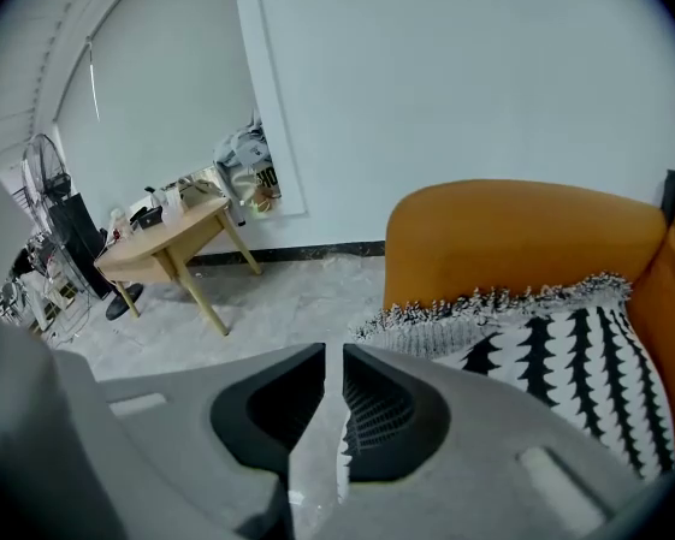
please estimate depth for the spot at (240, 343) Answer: 65.9 cm.
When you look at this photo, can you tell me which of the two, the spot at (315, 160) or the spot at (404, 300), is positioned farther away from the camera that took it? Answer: The spot at (315, 160).
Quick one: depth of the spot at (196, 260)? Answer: 115.0 cm.
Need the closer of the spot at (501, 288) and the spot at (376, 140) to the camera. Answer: The spot at (501, 288).
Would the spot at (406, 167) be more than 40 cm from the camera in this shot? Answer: Yes.
